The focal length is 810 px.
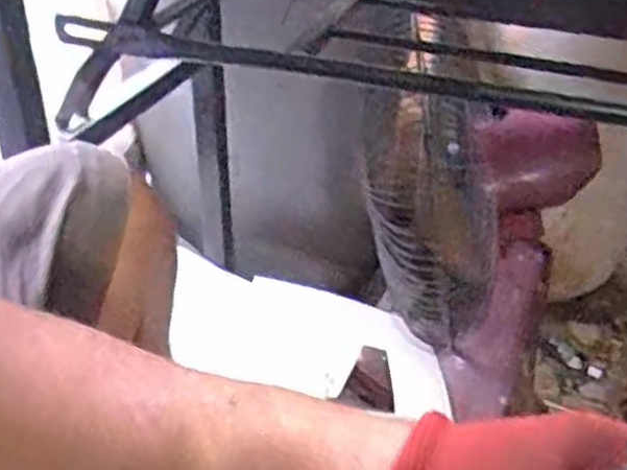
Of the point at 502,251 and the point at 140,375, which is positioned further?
the point at 502,251

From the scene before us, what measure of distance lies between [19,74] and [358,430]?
0.486m

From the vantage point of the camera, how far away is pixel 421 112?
98.7cm

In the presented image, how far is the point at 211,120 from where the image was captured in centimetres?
102.6

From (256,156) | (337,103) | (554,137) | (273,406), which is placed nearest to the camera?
(273,406)

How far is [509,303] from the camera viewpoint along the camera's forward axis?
3.444 feet

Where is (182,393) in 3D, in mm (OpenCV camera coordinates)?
(-51, 62, 320)

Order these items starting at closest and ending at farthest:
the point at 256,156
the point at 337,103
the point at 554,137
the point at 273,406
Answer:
the point at 273,406, the point at 554,137, the point at 337,103, the point at 256,156

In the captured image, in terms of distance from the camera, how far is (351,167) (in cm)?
111.4

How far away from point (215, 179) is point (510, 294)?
1.355 ft

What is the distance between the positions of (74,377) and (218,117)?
72.6 centimetres

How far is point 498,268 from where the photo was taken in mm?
1035

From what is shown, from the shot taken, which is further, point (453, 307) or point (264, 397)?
point (453, 307)

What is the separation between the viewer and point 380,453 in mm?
288

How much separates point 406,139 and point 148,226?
1.791ft

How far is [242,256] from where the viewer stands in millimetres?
1265

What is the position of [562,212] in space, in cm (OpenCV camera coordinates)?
(37.1, -3.3, 118.2)

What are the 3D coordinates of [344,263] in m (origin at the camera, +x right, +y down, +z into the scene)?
(0.048, 0.044, 1.205)

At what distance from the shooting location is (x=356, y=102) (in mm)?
1045

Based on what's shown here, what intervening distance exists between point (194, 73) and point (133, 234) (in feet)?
1.601

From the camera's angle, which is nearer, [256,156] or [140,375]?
[140,375]

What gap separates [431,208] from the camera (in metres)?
1.070

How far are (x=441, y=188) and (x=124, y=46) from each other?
0.490m
